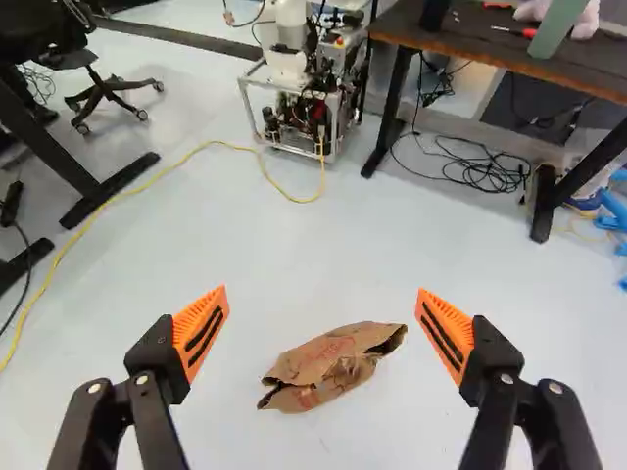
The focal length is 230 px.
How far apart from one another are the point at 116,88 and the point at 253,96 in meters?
0.904

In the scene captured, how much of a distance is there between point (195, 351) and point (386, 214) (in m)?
1.096

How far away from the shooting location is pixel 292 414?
0.730 metres

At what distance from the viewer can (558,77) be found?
645 millimetres

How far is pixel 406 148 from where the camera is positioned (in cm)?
139.9

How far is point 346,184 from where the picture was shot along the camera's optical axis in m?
1.241

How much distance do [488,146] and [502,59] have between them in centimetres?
85.9

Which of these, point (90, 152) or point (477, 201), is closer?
point (477, 201)

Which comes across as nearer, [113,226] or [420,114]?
[113,226]

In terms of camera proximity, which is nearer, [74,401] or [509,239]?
[74,401]

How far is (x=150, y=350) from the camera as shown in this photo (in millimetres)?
114

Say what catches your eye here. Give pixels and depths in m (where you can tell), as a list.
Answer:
- yellow cable (131, 193)
- crumpled brown paper bag (333, 364): 0.541 m

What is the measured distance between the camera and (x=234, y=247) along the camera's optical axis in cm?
104.5

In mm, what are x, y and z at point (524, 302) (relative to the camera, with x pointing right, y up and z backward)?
(804, -237, -917)

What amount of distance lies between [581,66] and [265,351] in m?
1.356

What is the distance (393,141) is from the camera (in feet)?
4.624

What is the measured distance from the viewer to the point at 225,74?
1.865 m

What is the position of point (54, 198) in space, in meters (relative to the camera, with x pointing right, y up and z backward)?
(-1.441, 0.238, -1.214)
